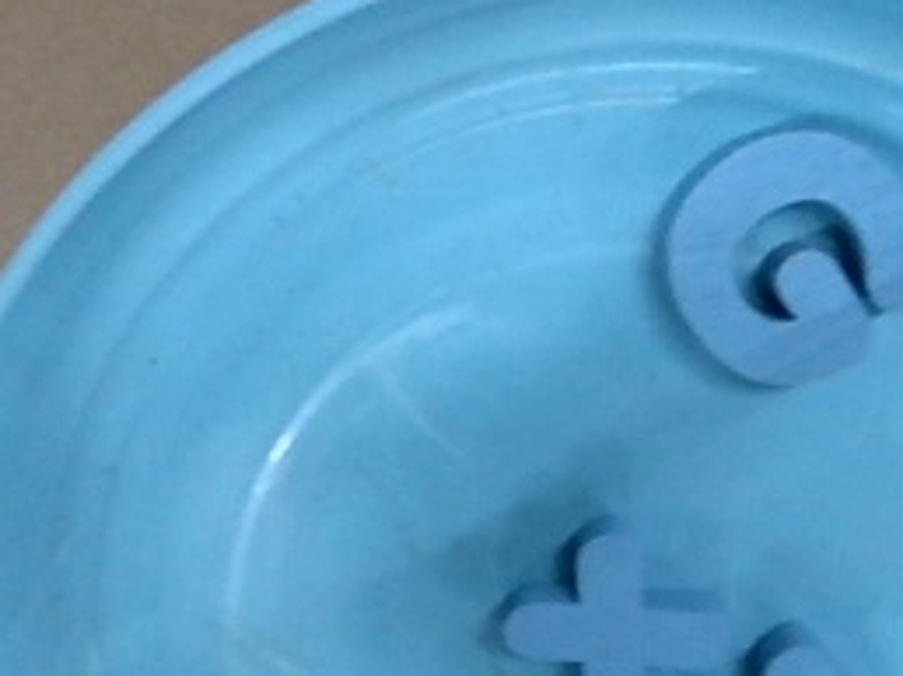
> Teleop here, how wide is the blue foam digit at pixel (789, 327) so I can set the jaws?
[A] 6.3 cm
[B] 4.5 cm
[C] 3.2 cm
C
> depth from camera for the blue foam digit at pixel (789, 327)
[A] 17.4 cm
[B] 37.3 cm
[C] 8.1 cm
A
